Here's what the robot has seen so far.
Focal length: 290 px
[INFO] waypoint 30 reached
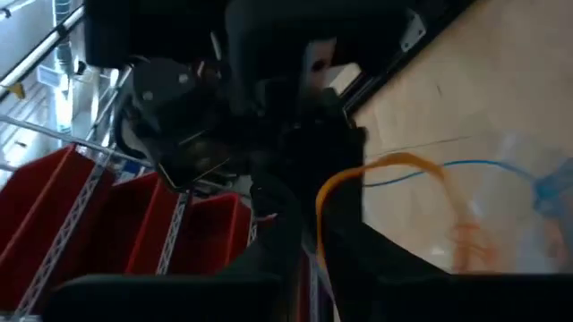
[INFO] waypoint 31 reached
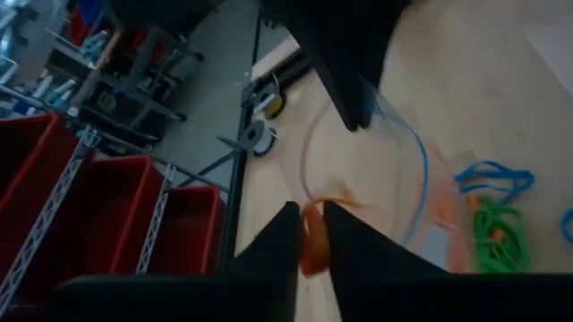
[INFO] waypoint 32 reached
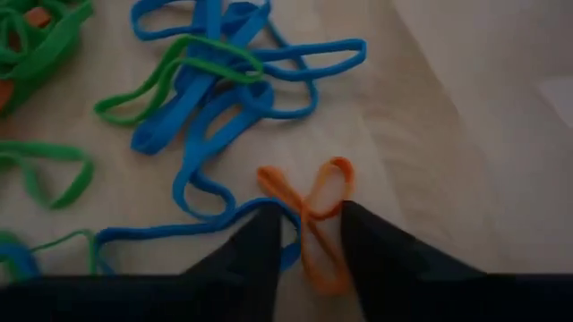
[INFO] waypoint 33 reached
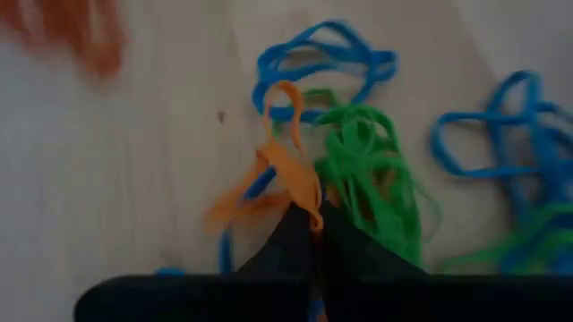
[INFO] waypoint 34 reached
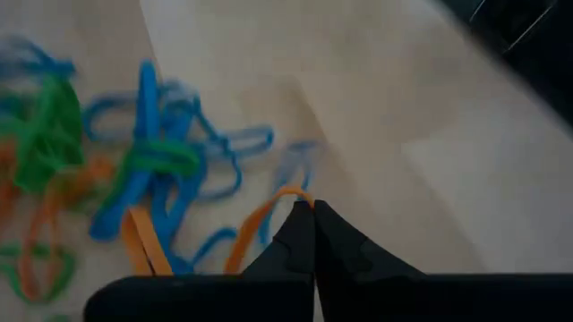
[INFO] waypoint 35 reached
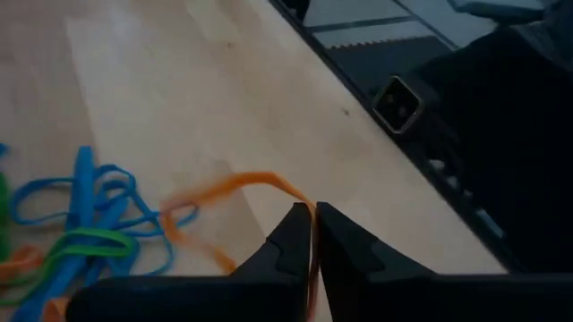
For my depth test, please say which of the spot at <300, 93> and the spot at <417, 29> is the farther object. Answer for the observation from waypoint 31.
the spot at <300, 93>
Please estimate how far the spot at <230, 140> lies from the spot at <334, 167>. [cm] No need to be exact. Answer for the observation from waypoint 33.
5 cm
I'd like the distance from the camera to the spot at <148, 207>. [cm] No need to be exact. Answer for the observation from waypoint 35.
20 cm
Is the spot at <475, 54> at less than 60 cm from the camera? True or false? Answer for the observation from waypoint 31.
true
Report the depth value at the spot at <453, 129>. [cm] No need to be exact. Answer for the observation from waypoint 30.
41 cm
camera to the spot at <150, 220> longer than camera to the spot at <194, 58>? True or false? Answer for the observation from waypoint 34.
false
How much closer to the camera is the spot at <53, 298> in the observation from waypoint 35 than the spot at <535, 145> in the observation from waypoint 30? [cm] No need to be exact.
16 cm
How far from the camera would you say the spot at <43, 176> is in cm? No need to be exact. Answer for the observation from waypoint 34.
15 cm
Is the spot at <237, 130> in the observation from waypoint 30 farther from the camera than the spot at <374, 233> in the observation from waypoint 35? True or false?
false
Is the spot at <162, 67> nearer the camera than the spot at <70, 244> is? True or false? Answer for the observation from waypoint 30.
true
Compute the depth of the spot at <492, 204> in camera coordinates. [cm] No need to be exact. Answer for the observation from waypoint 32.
10 cm
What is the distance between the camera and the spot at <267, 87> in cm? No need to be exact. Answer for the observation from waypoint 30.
12 cm
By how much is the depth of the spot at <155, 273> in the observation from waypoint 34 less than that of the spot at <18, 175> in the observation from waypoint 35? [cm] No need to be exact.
6 cm
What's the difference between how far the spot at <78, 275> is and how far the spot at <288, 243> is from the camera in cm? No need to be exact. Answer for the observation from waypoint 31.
93 cm
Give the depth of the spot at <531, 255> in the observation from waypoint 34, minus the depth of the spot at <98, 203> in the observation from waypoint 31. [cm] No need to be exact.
-100 cm
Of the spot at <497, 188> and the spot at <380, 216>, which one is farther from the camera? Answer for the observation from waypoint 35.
the spot at <497, 188>
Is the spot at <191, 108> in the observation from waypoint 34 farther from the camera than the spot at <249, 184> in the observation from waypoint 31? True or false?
false
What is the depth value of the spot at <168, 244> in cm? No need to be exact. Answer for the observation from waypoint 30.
108 cm
